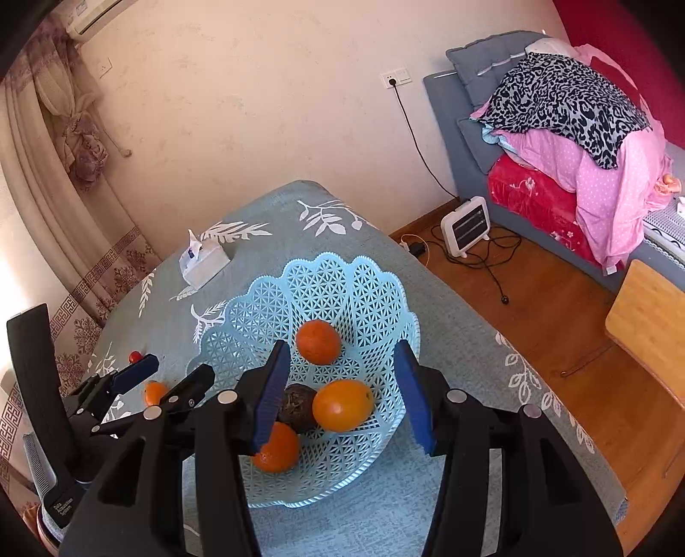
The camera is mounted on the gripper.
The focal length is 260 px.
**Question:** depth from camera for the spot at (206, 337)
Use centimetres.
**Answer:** 24.0 centimetres or so.

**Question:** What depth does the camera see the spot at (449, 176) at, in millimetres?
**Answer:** The camera is 1456 millimetres from the spot at (449, 176).

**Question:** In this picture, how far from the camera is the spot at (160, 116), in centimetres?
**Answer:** About 83.1 centimetres from the camera.

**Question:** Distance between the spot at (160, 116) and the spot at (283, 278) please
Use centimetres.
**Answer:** Roughly 122.4 centimetres.

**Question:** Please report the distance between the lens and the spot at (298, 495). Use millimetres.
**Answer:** The spot at (298, 495) sits about 109 millimetres away.

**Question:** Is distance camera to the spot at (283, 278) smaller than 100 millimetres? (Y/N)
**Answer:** N

